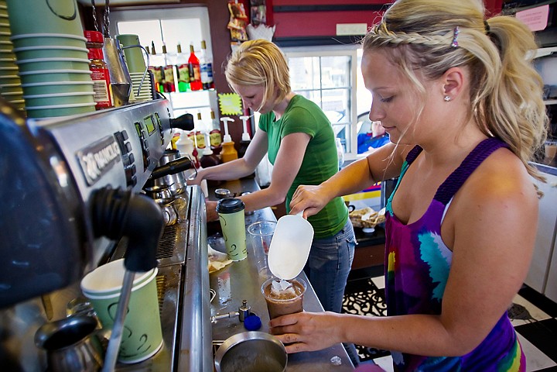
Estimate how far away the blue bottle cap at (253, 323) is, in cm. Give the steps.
Endpoints: (243, 322), (261, 322)
Actual span ≈ 5.1 cm
Apparent span = 261 - 243 = 18 px
Focal length ≈ 340 px
Distance from the camera = focal length * actual span / apparent span = 340 * 5.1 / 18 = 96.3 cm
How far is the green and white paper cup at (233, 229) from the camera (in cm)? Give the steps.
Endpoints: (231, 197), (234, 261)
Actual span ≈ 24.6 cm
Apparent span = sqrt((234 - 231)^2 + (261 - 197)^2) = 64 px
Distance from the camera = focal length * actual span / apparent span = 340 * 24.6 / 64 = 130.7 cm
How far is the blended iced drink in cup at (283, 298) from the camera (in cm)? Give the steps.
Endpoints: (260, 290), (305, 290)
Actual span ≈ 11.6 cm
Apparent span = 305 - 260 = 45 px
Distance from the camera = focal length * actual span / apparent span = 340 * 11.6 / 45 = 87.6 cm
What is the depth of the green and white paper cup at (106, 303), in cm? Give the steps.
Endpoints: (121, 258), (121, 363)
Actual span ≈ 17.5 cm
Apparent span = 363 - 258 = 105 px
Distance from the camera = focal length * actual span / apparent span = 340 * 17.5 / 105 = 56.7 cm
